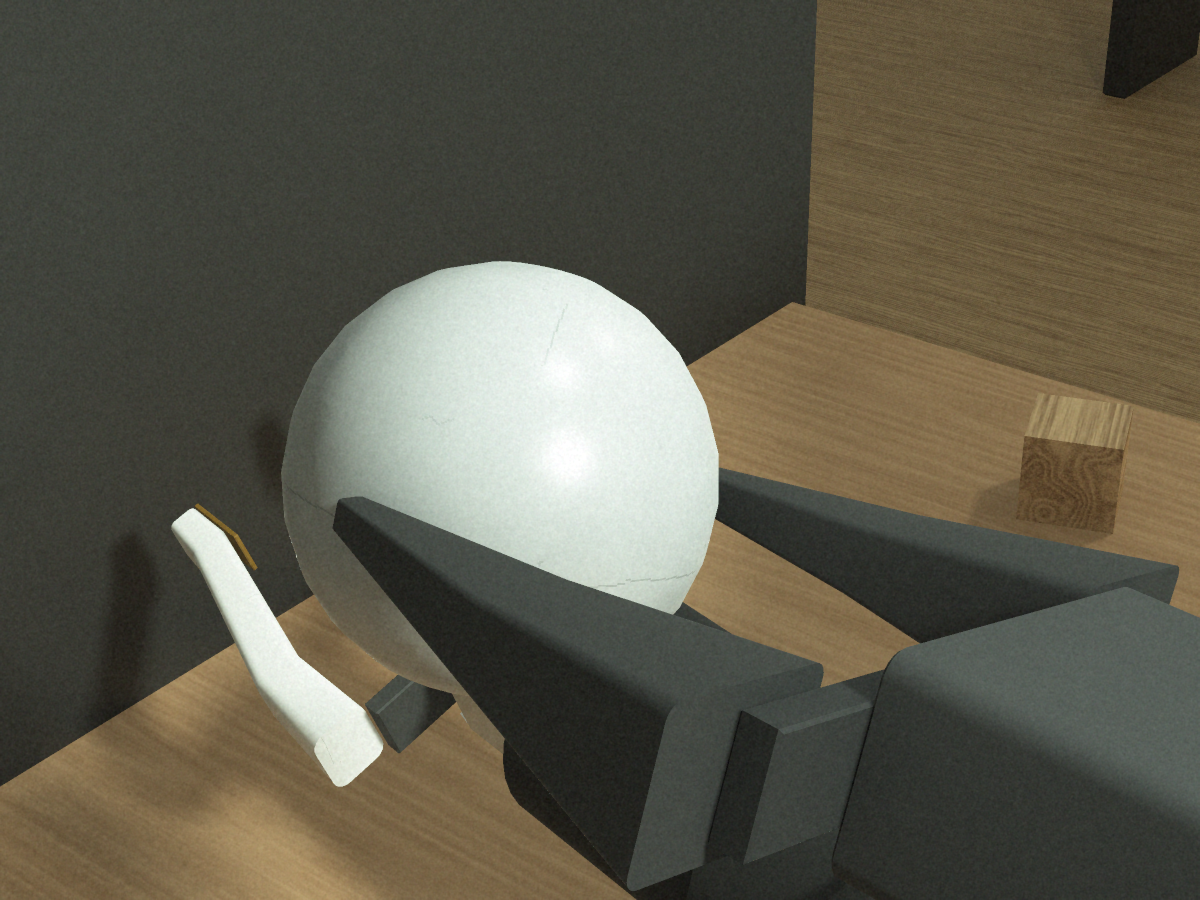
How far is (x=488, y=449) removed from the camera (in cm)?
27.5

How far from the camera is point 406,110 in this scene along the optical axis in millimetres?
713

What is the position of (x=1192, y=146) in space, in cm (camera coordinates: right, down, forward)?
(91.7, -47.0, 309.8)

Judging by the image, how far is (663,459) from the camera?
28.5cm

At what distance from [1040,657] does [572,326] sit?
85 millimetres

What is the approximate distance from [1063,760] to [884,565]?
91 mm

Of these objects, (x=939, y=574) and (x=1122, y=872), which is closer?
(x=1122, y=872)

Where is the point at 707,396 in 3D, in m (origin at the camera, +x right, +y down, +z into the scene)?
(0.048, -0.024, 0.887)

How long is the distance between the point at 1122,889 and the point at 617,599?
0.070m

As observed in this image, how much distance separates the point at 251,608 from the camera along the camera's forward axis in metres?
0.581

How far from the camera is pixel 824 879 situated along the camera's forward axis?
434 millimetres

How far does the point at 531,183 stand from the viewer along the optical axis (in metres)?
0.782

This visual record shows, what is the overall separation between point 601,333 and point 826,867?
18.9cm

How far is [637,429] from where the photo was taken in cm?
28.2

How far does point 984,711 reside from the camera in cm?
22.0

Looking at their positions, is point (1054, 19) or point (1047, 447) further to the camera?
point (1054, 19)

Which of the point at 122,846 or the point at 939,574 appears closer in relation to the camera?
the point at 939,574
